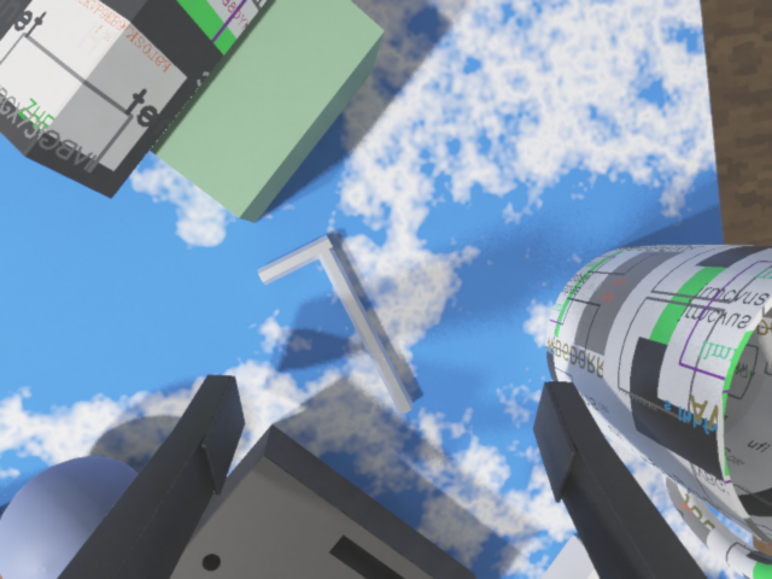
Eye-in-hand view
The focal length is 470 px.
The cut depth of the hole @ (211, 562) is 0.5 centimetres.
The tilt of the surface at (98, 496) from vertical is 28 degrees.
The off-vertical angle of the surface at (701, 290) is 0 degrees.
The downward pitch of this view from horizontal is 80 degrees.
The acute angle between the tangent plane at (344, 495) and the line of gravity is 0 degrees.
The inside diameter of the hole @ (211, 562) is 0.6 centimetres.
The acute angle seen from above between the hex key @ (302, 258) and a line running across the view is 63 degrees.
